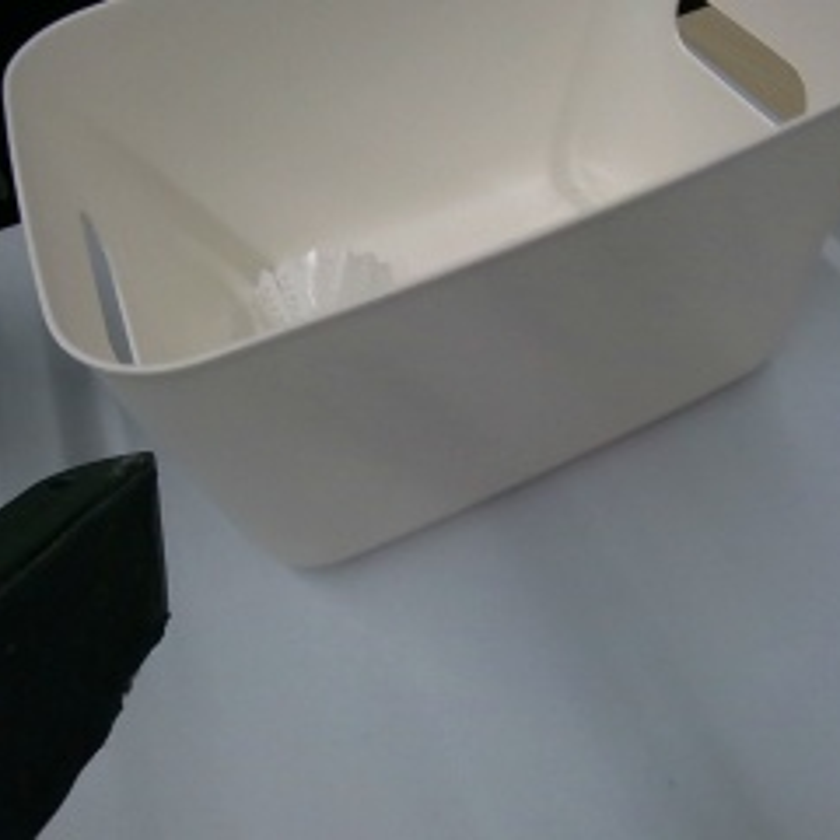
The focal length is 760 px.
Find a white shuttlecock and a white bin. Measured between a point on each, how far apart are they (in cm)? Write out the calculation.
White shuttlecock: pixel (316, 285), depth ≈ 37.1 cm
White bin: pixel (505, 145), depth ≈ 38.6 cm
Gap across the image ≈ 11.9 cm
Depth gap = 38.6 - 37.1 = 1.5 cm
Distance = √(gap across the image² + depth gap²) = √(11.9² + 1.5²) = 12.0 cm
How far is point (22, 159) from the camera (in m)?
0.23
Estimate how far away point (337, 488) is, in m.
0.25
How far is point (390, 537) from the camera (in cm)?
29.7
